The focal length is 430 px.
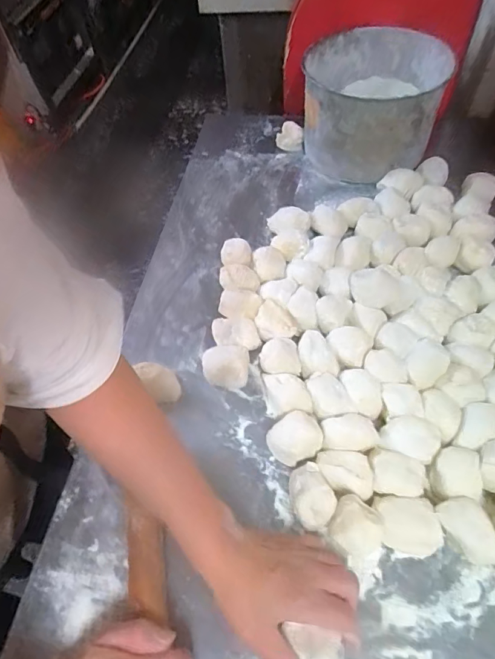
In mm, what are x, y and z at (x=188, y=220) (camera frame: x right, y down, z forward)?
(-93, -172, 672)

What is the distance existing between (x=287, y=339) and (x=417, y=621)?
29.3 cm

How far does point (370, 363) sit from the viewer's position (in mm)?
471

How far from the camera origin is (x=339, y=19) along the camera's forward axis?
2.800 ft

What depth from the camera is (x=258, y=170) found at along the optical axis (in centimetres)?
72.8

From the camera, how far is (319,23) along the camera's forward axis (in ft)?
2.907

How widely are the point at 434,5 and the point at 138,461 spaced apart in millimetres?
875

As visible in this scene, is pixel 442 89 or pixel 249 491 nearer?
pixel 249 491

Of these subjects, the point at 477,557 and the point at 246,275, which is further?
the point at 246,275

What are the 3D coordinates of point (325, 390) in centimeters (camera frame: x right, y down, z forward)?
(8.4, 6.6, 46.2)

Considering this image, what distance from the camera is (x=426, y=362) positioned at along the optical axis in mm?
462

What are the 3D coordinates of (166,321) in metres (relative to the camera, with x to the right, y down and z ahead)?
(-0.108, -0.011, 0.570)

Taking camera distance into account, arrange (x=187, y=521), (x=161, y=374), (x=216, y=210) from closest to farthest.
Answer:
(x=187, y=521) → (x=161, y=374) → (x=216, y=210)

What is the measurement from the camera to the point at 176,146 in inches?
84.94

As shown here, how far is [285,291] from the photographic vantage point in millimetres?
541

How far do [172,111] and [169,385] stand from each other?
231.8 cm

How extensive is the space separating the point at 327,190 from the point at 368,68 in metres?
0.216

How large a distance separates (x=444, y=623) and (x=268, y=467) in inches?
7.87

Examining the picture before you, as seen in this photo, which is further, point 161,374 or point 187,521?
point 161,374

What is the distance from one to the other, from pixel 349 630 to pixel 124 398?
0.256 meters

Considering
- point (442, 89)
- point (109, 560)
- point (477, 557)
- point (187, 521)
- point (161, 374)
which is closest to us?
point (187, 521)

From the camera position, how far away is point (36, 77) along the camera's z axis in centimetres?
236.0

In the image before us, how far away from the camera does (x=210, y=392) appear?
0.506 meters
